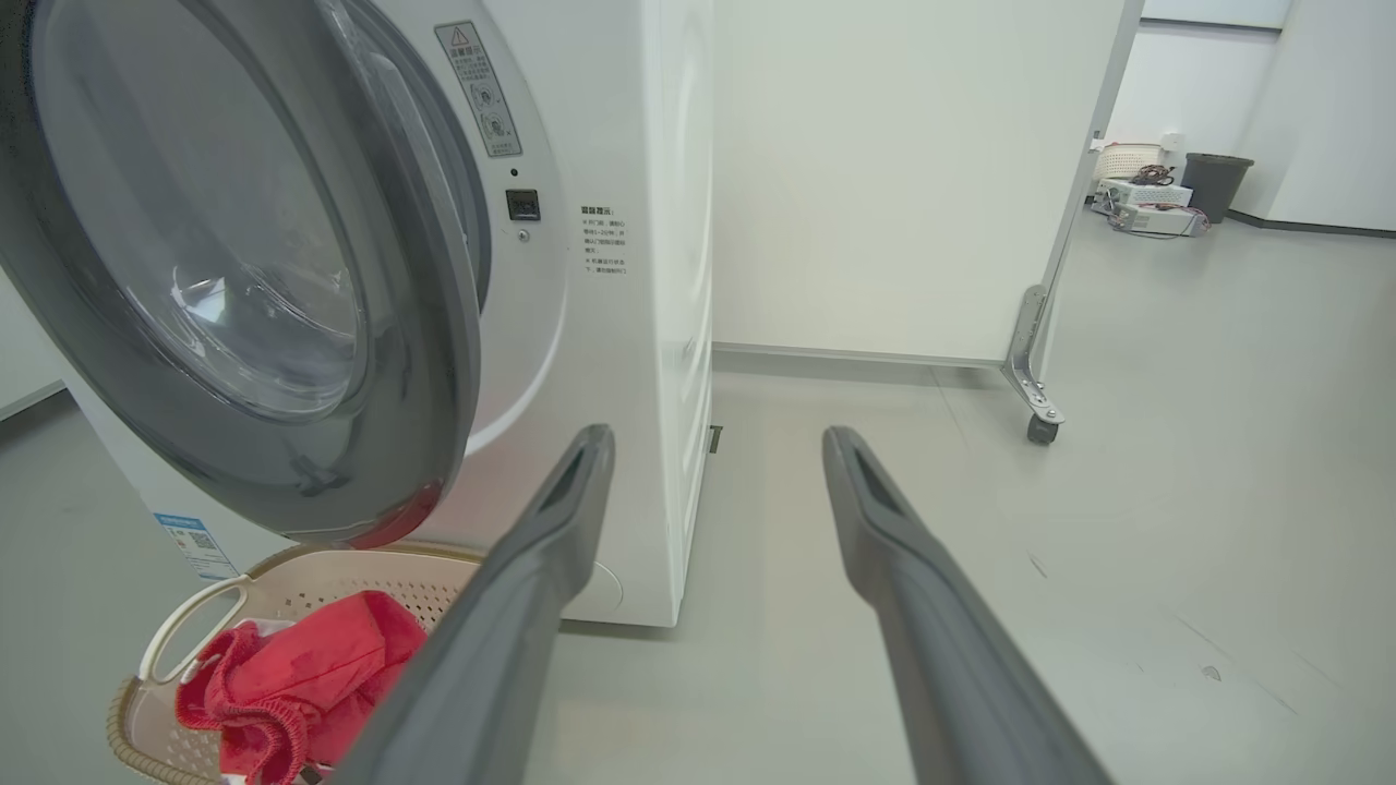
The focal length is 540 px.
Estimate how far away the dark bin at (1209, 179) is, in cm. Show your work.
True size ≈ 22.1 cm
Edge pixels: (1186, 167), (1235, 193)
Size in the image = √((1235 − 1186)² + (193 − 167)²) = 55 px
Depth = focal length × true size ÷ size in the image = 540 × 22.1 ÷ 55 = 217.0 cm
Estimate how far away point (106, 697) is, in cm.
48.0
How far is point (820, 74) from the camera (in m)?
0.74
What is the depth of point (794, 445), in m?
0.85
